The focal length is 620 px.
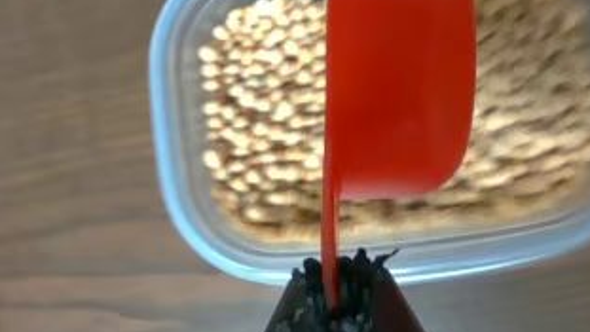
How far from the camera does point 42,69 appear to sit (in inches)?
12.07

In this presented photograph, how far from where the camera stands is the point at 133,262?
0.971ft

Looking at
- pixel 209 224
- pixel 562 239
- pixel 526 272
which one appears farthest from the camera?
pixel 526 272

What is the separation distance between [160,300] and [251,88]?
4.68 inches

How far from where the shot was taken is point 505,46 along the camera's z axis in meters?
0.21

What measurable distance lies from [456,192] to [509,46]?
5.5cm

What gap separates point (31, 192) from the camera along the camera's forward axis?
307 mm

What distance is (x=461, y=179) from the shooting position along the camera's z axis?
213 millimetres

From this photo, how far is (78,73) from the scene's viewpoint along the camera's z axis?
302 millimetres

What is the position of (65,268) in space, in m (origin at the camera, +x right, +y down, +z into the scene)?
(-0.108, 0.048, 0.303)

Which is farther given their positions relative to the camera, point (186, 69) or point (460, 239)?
point (186, 69)

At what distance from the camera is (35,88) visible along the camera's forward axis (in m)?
0.31

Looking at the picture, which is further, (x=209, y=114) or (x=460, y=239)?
(x=209, y=114)

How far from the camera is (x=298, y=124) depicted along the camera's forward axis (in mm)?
228

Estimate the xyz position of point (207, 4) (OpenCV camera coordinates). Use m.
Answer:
(-0.031, -0.058, 0.218)

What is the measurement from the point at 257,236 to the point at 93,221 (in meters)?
0.12

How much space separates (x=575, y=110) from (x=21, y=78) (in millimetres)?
255

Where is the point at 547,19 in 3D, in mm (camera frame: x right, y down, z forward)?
(88, -50, 205)

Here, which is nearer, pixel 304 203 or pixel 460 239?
pixel 460 239

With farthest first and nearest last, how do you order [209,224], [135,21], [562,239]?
[135,21] → [209,224] → [562,239]

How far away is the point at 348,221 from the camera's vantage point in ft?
0.73

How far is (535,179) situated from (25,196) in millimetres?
236
